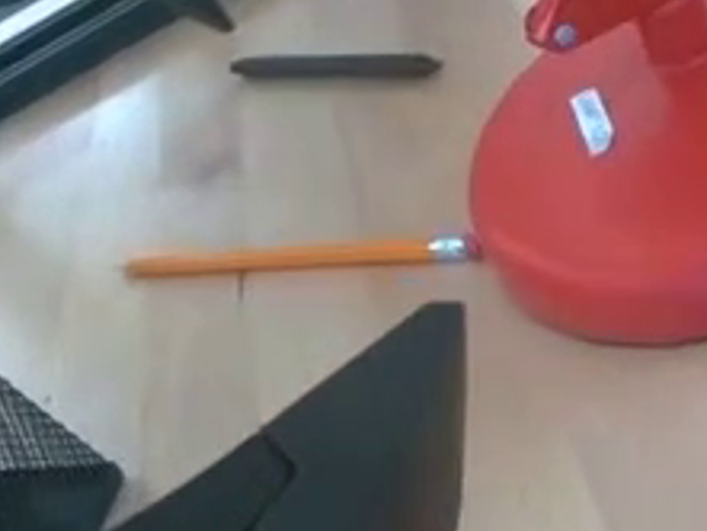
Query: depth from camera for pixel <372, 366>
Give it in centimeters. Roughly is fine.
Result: 9
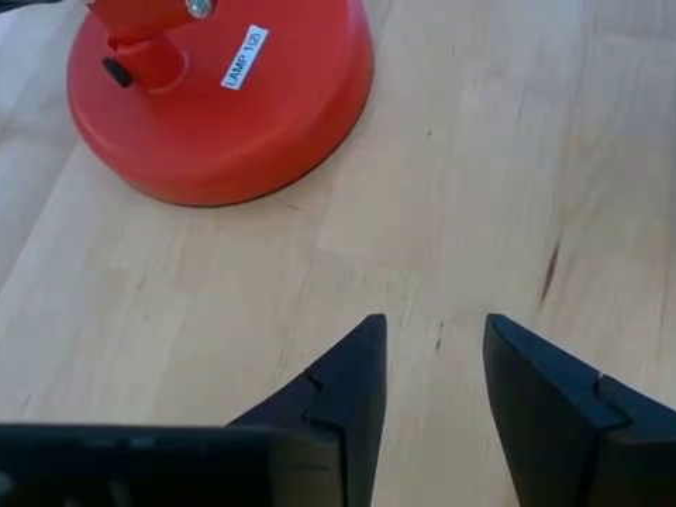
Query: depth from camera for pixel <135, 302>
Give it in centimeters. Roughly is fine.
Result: 21
